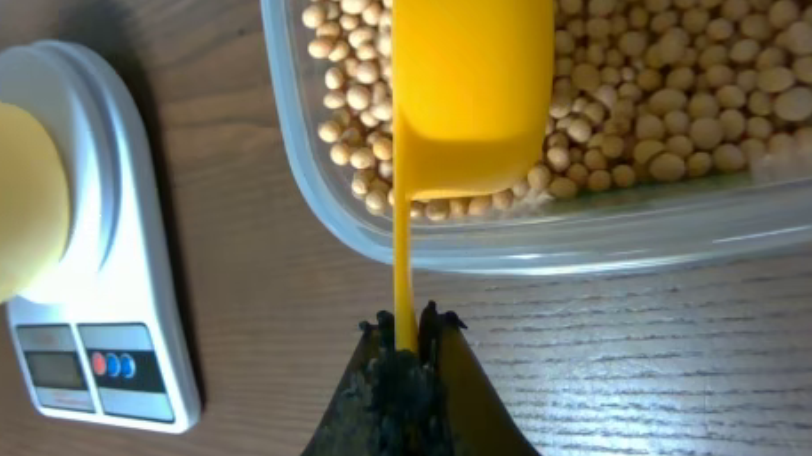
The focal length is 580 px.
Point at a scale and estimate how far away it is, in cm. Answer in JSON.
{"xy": [93, 316], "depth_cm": 31.3}
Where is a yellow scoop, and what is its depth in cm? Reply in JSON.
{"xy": [473, 0], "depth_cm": 10.4}
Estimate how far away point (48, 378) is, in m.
0.352
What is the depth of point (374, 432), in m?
0.067
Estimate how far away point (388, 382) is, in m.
0.078
